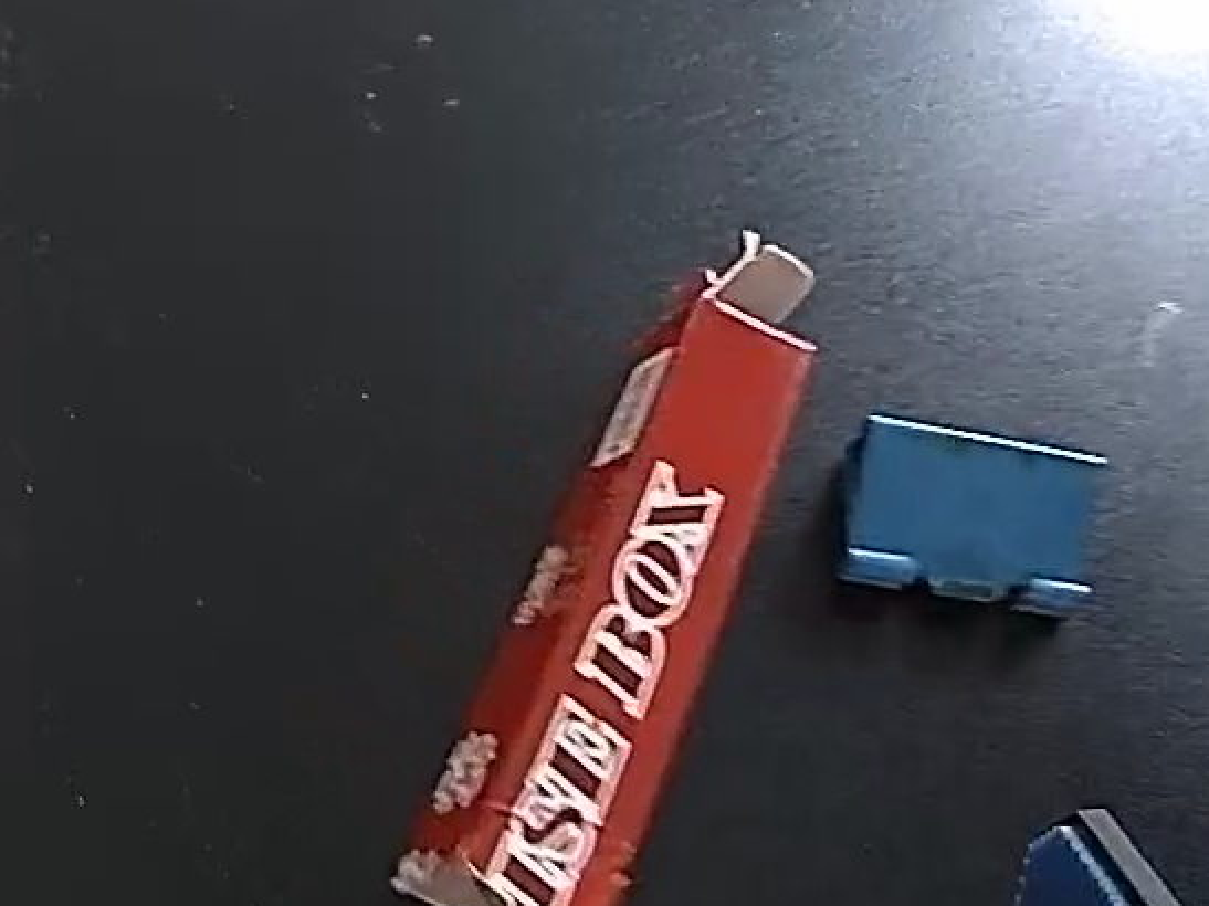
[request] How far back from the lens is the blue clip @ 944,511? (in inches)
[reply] 6.3 inches
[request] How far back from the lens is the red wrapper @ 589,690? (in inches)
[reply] 5.4 inches
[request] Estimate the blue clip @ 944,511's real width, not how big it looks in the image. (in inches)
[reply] 0.8 inches
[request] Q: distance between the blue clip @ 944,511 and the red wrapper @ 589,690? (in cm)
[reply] 5.3 centimetres
